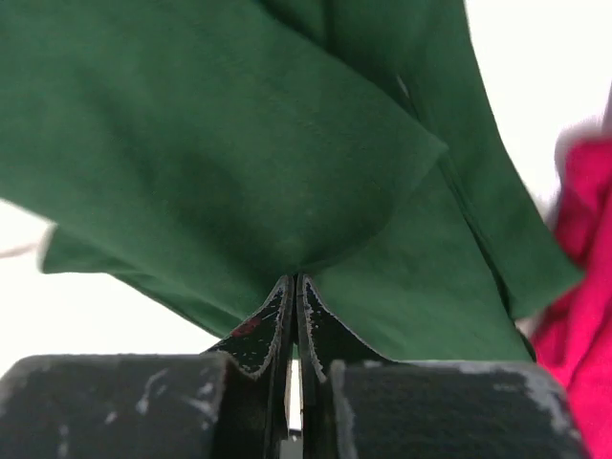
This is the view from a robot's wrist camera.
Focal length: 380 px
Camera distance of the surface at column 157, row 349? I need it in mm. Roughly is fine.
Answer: 270 millimeters
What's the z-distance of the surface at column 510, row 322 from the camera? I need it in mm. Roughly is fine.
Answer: 161 millimeters
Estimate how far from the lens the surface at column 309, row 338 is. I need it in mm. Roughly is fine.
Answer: 86 millimeters
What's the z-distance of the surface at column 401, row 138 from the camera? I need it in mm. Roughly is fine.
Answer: 140 millimeters
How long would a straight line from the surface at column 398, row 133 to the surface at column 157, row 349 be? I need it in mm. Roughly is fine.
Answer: 228 millimeters
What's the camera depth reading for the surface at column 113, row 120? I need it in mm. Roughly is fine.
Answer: 157 millimeters
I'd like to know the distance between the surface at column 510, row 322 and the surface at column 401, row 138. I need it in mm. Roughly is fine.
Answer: 93 millimeters
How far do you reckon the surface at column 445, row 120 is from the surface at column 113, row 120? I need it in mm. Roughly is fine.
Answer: 134 millimeters
